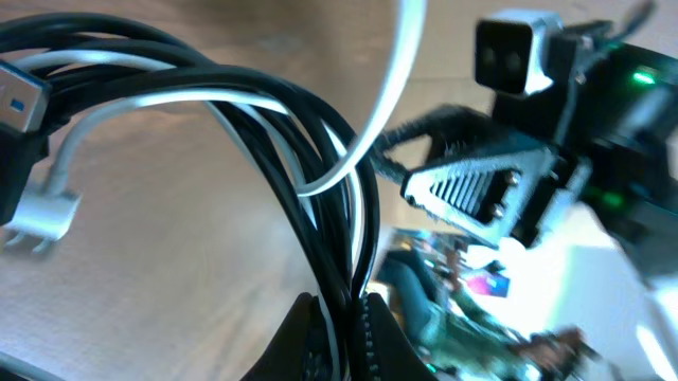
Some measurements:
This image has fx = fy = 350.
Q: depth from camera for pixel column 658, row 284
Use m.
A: ~0.247m
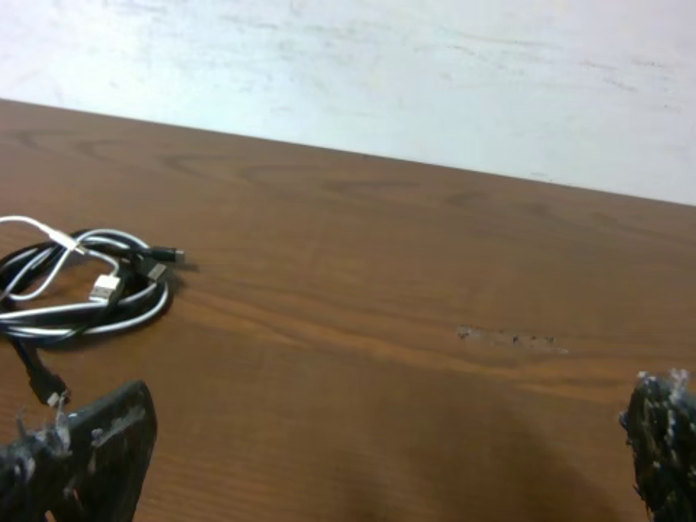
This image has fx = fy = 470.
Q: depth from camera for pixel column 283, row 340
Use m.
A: ~0.326m
